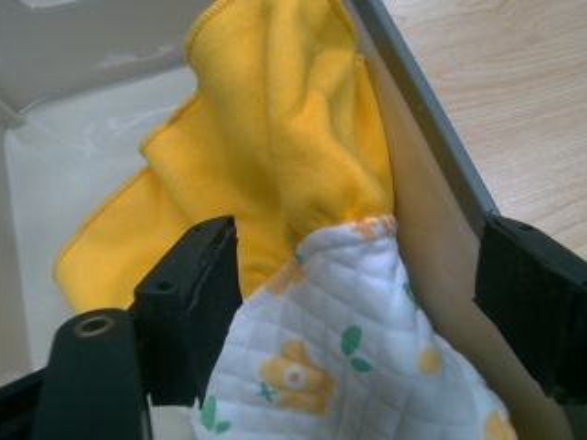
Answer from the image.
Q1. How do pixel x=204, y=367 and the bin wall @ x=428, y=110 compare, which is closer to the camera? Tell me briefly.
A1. Pixel x=204, y=367 is closest.

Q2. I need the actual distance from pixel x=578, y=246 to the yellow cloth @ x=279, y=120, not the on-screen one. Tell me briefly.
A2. The distance is about 184 millimetres.

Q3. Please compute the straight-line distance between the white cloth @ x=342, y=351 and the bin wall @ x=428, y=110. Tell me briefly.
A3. It's about 82 millimetres.

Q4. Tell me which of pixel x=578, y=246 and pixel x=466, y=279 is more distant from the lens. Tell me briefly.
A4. Looks like pixel x=578, y=246.

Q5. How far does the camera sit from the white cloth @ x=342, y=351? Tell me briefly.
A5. I'd estimate 119 millimetres.

